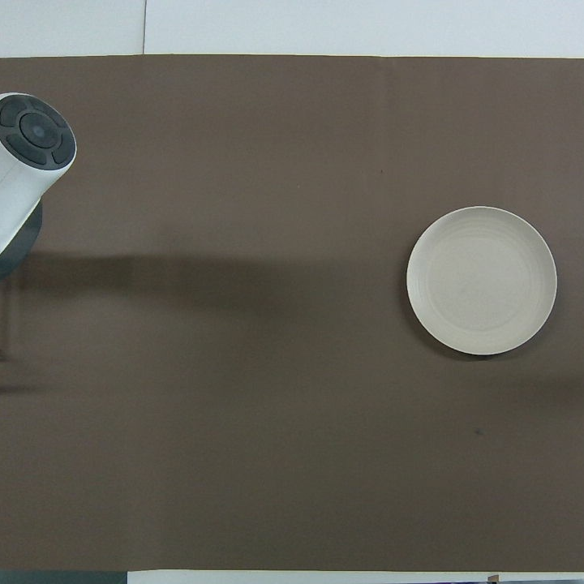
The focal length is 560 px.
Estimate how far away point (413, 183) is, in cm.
87.8
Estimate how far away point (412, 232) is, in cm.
87.1
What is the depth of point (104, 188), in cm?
87.6
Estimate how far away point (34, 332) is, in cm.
84.8
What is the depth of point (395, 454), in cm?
83.4
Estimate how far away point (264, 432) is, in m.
0.839
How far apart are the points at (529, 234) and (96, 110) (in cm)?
71.2
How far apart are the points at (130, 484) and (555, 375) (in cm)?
65.4
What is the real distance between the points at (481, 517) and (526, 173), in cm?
53.0
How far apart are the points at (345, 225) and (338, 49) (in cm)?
28.9
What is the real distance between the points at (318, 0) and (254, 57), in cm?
14.6
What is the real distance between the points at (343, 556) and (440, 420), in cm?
24.3
